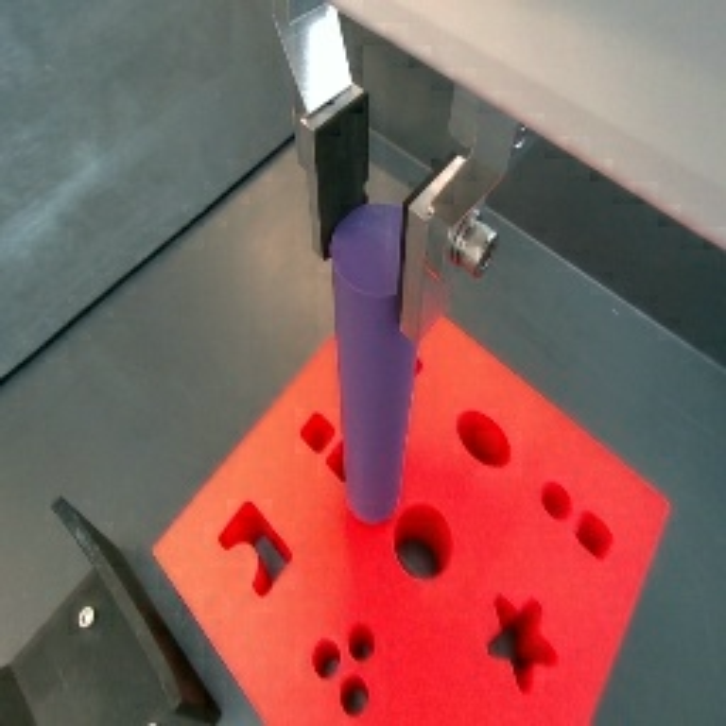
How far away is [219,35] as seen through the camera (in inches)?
18.54

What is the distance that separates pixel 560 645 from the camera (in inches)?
9.48

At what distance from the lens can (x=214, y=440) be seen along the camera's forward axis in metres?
0.35

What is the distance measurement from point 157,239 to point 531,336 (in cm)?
36.6

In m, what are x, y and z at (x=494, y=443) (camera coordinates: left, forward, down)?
(-0.098, 0.310, 0.043)

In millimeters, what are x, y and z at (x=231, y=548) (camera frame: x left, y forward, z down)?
(75, 266, 84)

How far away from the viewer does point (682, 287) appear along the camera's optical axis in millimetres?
366

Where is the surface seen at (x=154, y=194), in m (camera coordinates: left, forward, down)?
(0.200, 0.440, -0.126)

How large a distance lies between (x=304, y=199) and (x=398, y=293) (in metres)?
0.36

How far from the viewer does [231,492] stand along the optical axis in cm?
28.3

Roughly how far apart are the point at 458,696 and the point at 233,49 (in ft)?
1.63

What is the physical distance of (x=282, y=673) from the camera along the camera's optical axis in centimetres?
23.7

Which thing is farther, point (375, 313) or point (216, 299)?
point (216, 299)

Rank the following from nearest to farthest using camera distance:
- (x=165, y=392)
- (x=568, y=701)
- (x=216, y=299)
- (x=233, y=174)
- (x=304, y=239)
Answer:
(x=568, y=701) → (x=165, y=392) → (x=216, y=299) → (x=304, y=239) → (x=233, y=174)

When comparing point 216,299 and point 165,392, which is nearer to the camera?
point 165,392

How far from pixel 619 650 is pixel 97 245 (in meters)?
0.49

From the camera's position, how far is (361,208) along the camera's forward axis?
0.506ft

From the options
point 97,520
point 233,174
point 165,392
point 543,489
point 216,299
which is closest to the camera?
point 543,489

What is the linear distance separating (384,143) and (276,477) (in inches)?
13.60

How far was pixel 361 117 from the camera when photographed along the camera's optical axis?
140 mm

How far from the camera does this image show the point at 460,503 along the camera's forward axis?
277mm

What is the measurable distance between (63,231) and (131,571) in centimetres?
24.5

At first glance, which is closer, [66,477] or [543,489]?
[543,489]
